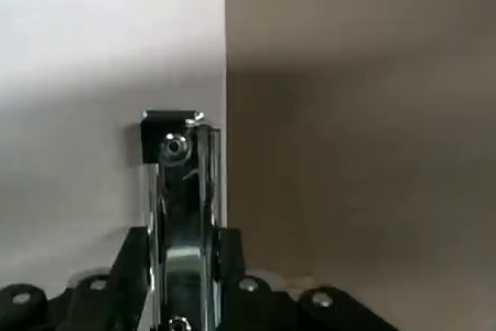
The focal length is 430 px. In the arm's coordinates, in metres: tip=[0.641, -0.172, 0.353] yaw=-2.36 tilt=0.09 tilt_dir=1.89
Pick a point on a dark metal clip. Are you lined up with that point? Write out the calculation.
Dark metal clip: pixel (176, 223)
Where the gripper would land: (186, 250)
Offset right in the image ≈ -0.003 m
Offset up in the image ≈ 0.013 m
Image right, in the arm's axes = (cos(yaw), sin(yaw)) = (cos(-2.36), sin(-2.36)) = (-0.710, -0.704)
Image up, in the arm's axes = (-sin(yaw), cos(yaw)) = (0.704, -0.710)
Move = offset right × image right + offset up × image up = -0.003 × (-0.710, -0.704) + 0.013 × (0.704, -0.710) = (0.011, -0.007) m
New position = tip + move = (0.641, -0.172) + (0.011, -0.007) = (0.652, -0.179) m
Length of the move = √(0.011² + (-0.007)²) = 0.013 m
Lined up (within 0.02 m)? 0.013 < 0.02, so yes
